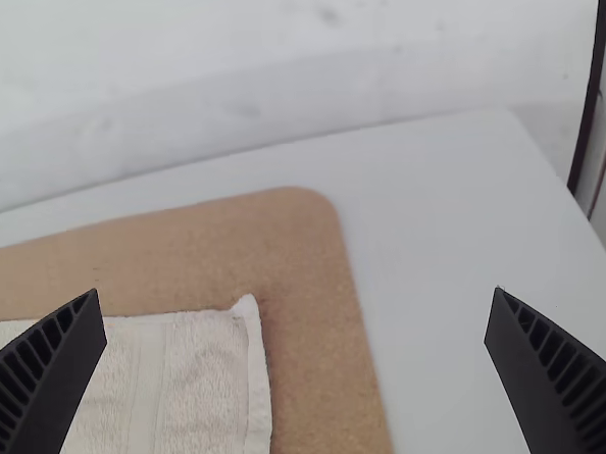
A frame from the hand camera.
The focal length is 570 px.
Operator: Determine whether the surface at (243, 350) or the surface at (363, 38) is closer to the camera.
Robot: the surface at (243, 350)
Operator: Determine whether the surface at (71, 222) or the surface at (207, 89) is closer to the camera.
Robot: the surface at (71, 222)
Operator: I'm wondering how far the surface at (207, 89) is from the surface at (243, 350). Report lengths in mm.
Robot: 477mm
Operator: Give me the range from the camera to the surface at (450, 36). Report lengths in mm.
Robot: 689mm
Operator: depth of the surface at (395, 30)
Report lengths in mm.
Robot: 679mm
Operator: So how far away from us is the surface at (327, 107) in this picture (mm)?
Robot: 767mm
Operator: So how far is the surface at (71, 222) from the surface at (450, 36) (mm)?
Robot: 526mm
